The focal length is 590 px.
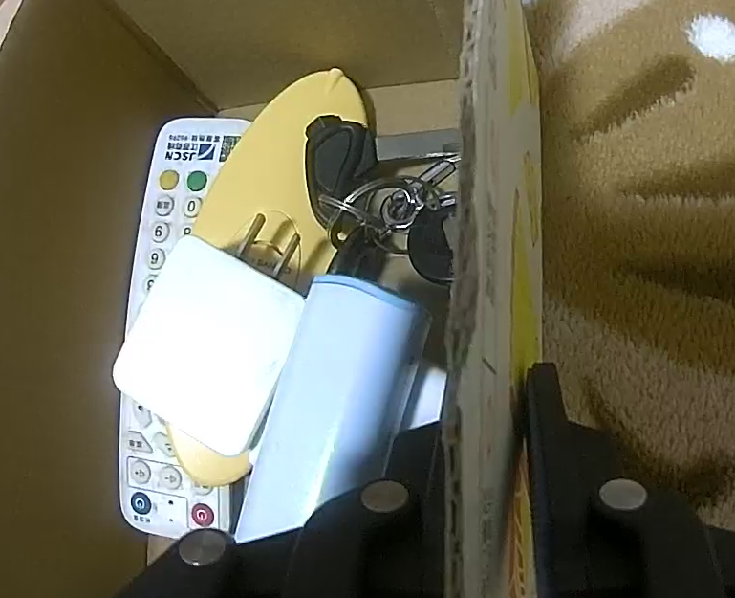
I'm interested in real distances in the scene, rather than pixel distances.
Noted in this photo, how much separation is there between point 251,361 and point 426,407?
0.047m

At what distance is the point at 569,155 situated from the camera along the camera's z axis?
179mm

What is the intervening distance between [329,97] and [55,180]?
9.9 cm

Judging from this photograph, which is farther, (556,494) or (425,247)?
(425,247)

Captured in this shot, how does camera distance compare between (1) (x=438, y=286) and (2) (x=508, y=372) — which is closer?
(2) (x=508, y=372)

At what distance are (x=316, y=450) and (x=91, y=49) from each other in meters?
0.152

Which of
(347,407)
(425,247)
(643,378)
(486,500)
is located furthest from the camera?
(425,247)

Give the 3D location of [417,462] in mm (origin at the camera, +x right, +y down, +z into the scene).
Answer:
(7, 26, 90)

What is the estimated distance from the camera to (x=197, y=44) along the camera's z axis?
19.9cm

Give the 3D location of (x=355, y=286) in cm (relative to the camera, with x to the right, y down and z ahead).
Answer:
(-0.3, -0.3, 13.5)

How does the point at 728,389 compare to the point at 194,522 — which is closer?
the point at 728,389

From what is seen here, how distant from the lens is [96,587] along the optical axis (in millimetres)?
173

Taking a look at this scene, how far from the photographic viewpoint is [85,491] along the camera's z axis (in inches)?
6.96

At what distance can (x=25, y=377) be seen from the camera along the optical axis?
0.159 m

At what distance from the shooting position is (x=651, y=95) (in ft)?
0.572

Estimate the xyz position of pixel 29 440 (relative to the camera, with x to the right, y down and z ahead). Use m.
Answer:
(-0.107, 0.045, 0.158)

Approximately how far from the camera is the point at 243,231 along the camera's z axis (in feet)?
0.617

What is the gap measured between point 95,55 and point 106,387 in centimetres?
11.2

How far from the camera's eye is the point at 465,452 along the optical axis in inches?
2.70

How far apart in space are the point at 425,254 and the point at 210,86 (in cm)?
11.9

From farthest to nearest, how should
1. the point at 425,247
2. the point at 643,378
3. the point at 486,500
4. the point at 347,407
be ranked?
the point at 425,247 → the point at 643,378 → the point at 347,407 → the point at 486,500

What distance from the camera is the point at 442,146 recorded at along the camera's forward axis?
0.186 metres
